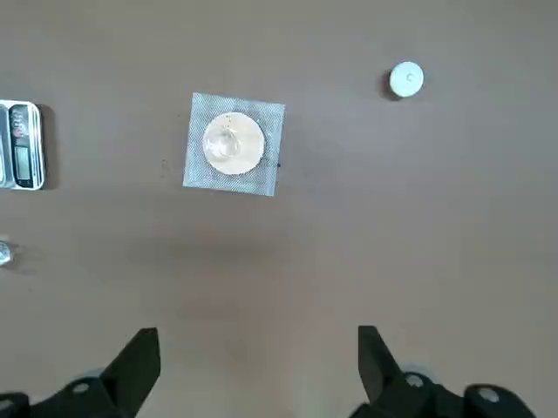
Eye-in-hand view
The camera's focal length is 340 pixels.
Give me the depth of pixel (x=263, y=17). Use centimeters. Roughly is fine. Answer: Somewhere near 55 cm.
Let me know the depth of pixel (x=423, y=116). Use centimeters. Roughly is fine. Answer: 57 cm, roughly.
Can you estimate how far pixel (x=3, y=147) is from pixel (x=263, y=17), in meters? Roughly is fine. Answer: 0.48 m
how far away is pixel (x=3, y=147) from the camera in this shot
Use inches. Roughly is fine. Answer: I'd say 22 in.
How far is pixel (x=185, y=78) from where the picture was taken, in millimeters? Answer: It's 566 mm away.
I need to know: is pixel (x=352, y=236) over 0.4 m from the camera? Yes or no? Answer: Yes
